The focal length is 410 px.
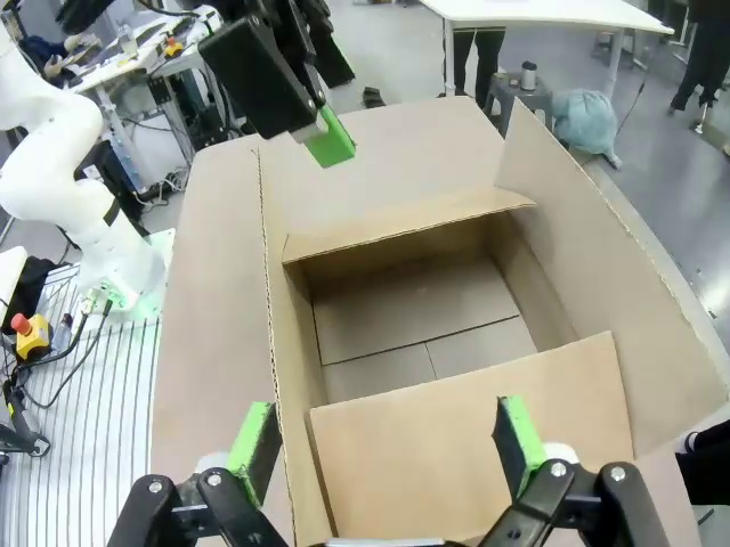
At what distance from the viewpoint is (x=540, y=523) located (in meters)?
0.07

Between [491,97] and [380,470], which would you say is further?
[491,97]

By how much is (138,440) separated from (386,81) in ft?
8.78

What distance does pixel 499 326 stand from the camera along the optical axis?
0.47 meters

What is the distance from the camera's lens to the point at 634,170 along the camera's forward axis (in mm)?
1847

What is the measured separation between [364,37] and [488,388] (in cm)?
375.1

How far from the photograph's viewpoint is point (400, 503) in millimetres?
259

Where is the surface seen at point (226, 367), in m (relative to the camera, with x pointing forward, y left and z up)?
(0.483, 0.173, -0.104)

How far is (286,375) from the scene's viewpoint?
0.27 meters

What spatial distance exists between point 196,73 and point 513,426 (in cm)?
249.0

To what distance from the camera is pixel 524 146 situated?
382mm

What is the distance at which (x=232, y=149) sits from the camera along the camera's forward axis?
783mm

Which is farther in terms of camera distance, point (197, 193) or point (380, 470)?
point (197, 193)

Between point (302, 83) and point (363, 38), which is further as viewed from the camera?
point (363, 38)

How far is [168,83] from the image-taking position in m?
1.78

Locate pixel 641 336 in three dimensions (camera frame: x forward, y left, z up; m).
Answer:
(0.249, -0.199, -0.038)

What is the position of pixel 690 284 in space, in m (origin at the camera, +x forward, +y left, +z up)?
(1.383, -1.398, -0.002)

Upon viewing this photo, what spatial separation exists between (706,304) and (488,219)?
1.52m

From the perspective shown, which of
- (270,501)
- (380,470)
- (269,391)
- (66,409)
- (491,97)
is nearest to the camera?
(380,470)

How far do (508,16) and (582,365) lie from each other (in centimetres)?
138.7

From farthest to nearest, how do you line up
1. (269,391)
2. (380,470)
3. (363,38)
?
(363,38), (269,391), (380,470)

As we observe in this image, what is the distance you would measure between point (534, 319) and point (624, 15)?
1746 mm

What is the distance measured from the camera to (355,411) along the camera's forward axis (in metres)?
0.28
